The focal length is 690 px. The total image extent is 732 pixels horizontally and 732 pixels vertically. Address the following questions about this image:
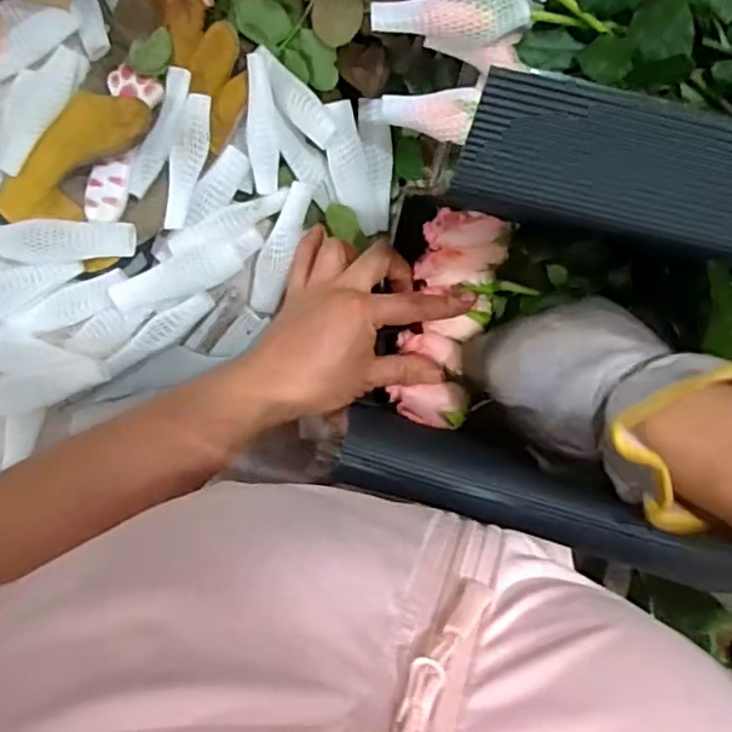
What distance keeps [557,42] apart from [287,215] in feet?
0.65

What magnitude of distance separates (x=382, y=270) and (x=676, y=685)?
276mm

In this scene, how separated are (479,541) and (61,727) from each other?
0.448ft

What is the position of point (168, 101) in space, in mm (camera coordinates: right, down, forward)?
(-131, -176, 442)

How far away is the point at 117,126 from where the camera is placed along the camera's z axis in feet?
1.38

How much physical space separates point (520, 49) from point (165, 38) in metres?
0.23

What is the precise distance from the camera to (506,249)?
0.43 metres

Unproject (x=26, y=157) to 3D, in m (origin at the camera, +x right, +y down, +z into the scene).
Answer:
(-0.222, -0.137, 0.438)

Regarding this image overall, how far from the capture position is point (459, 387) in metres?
0.44

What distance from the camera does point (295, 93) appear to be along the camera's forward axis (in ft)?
1.44

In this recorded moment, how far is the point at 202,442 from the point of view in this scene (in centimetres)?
36.6

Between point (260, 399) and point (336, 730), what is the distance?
0.22m

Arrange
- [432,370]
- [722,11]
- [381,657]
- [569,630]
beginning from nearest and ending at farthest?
[381,657] < [569,630] < [722,11] < [432,370]

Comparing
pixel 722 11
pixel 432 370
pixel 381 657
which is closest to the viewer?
pixel 381 657

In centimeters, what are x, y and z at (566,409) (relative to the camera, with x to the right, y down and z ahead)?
(9.9, 2.1, 34.0)

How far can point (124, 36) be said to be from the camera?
44.5 centimetres

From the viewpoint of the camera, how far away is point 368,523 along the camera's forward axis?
0.25 metres

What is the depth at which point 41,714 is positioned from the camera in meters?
0.17

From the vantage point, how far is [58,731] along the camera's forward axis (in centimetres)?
17.1

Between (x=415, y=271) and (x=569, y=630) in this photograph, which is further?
(x=415, y=271)

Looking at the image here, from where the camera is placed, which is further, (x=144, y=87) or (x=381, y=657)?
(x=144, y=87)

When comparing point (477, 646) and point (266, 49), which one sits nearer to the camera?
point (477, 646)

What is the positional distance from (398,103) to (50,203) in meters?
0.24
